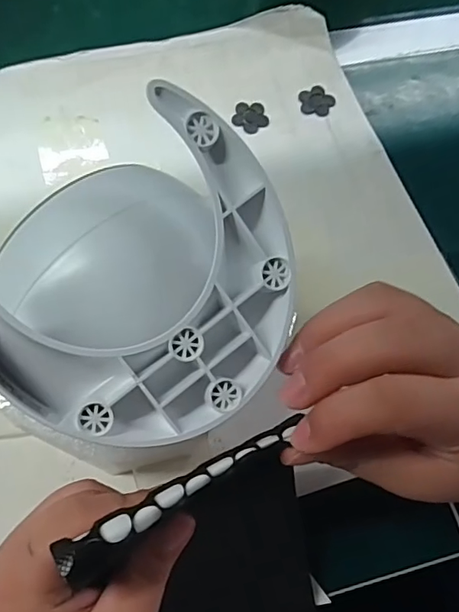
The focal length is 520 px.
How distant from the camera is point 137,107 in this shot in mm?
383

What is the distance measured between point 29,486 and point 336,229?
0.254 meters

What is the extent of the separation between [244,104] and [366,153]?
96 mm

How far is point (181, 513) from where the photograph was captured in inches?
7.33

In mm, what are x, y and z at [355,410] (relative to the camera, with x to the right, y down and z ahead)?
(40, 34, 165)

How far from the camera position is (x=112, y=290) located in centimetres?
18.9

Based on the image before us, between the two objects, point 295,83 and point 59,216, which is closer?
point 59,216

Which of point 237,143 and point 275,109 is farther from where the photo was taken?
point 275,109

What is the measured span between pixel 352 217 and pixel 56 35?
0.265 meters

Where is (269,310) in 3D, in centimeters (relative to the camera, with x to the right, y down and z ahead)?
(1.5, 0.2, 19.3)

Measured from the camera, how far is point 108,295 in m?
0.188

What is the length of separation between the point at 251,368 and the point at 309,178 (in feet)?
0.736

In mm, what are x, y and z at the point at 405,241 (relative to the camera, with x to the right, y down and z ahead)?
(118, -42, 364)

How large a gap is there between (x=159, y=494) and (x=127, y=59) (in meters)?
0.345

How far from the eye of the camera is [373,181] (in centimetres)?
37.9

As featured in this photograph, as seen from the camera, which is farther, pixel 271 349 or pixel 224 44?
pixel 224 44

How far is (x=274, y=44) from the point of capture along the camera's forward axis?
0.425 meters

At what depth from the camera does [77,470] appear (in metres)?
0.265

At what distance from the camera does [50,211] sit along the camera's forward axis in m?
0.202

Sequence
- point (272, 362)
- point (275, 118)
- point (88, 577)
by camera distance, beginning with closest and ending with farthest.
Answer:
1. point (88, 577)
2. point (272, 362)
3. point (275, 118)

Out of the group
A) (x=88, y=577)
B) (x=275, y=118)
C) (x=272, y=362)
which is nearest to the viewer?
(x=88, y=577)

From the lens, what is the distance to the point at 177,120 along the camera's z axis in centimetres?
18.2

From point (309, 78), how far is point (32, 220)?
0.935ft
